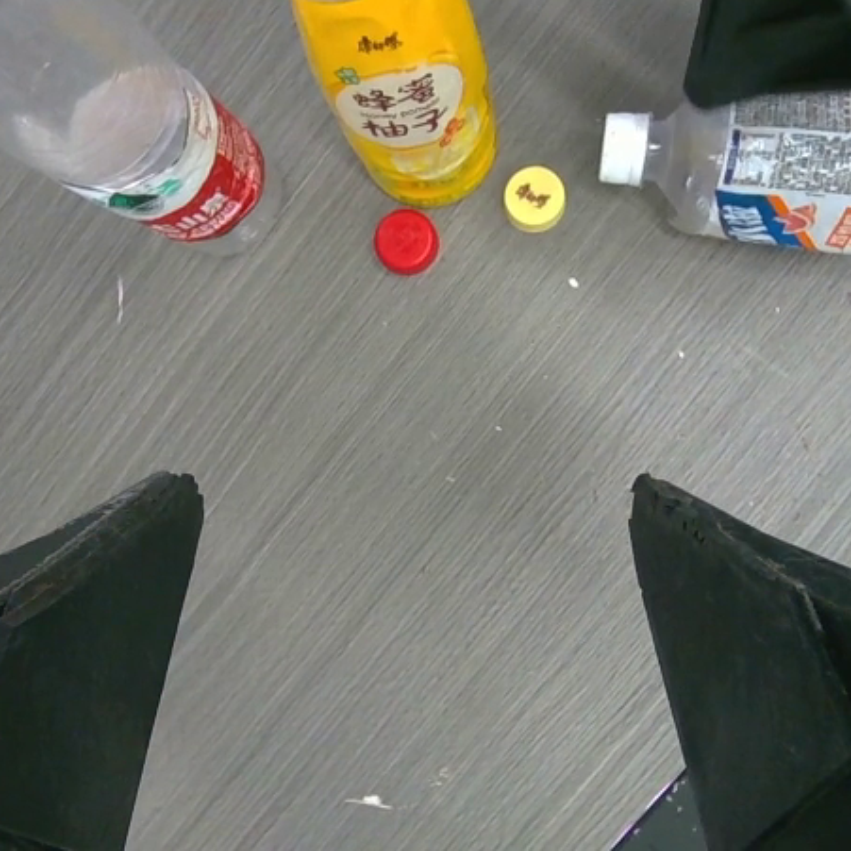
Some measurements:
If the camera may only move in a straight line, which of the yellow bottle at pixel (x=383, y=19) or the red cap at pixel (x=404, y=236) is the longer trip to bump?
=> the red cap
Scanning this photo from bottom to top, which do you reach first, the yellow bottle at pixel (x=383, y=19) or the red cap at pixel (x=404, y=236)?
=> the red cap
